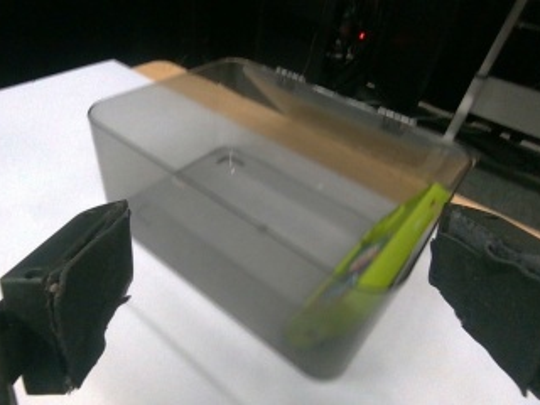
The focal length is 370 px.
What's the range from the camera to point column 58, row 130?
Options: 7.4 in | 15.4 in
15.4 in

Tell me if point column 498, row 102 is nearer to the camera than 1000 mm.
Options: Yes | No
No

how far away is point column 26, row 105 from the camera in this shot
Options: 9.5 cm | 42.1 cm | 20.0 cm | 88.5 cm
42.1 cm

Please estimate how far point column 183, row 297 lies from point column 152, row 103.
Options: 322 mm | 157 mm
157 mm

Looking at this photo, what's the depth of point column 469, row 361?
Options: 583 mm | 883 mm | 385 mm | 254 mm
254 mm

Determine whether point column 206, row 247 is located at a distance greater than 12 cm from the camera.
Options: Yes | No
Yes

